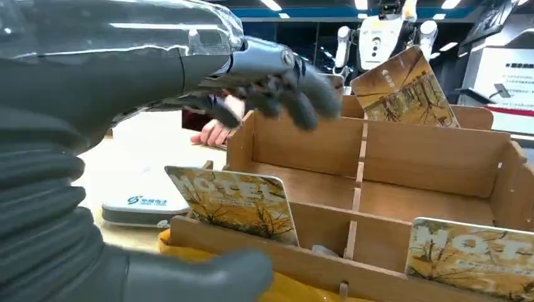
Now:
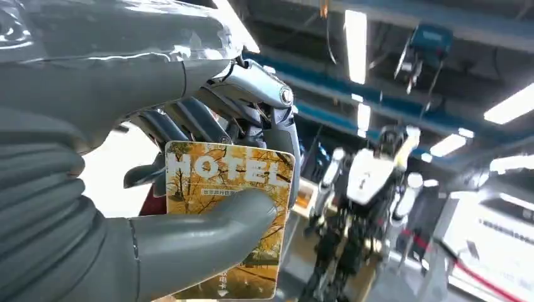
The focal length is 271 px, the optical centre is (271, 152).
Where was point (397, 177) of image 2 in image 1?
[409, 32]
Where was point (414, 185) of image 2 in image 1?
[428, 31]
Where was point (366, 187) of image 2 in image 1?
[379, 52]
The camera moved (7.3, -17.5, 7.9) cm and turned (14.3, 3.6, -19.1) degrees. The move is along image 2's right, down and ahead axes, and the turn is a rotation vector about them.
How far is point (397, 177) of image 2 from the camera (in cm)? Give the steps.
In image 1: (409, 32)
Lens distortion: small
With the camera's turn undone = (409, 32) rotated by (-14.3, -3.6, 19.1) degrees = (400, 151)
Shift in y = 151 - 177 = -26 px
Pixels from centre = 151 - 152 = -1 px
Depth = (focal length * move down - pixels from centre * move ahead) / shift = (271 * (-17.5) - (-1) * 7.9) / (-26) = (-4742.5 - (-7.9)) / (-26) = -4734.6 / (-26) = 182.1 cm
